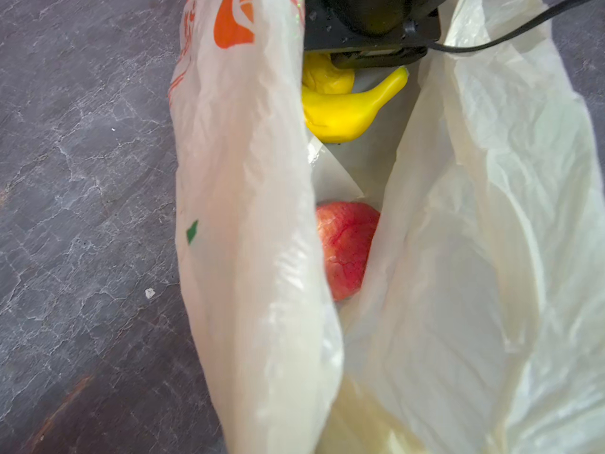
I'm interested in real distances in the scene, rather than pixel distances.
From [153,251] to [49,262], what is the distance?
0.08 m

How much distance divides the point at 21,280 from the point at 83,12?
273mm

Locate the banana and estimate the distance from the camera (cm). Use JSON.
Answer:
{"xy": [347, 106], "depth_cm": 21.7}

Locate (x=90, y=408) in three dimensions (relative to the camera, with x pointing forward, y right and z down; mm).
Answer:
(201, -143, 114)

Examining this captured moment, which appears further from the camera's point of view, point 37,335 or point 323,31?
point 37,335

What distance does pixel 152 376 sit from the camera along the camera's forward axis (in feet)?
0.69

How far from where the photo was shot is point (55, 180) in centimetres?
25.3

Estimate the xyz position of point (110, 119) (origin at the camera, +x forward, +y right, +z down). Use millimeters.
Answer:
(274, -177, -92)

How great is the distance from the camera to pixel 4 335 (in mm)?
213

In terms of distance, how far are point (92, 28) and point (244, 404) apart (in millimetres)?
393

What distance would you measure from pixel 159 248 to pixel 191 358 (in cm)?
8.1

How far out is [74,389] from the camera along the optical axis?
0.671 ft

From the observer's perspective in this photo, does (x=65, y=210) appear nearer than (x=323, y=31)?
No

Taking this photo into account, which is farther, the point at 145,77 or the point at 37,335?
the point at 145,77

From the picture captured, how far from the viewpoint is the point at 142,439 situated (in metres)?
0.20

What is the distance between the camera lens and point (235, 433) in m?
0.07

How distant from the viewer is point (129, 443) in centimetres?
19.6

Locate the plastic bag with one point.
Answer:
(481, 283)

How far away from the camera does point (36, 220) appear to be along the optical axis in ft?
0.79
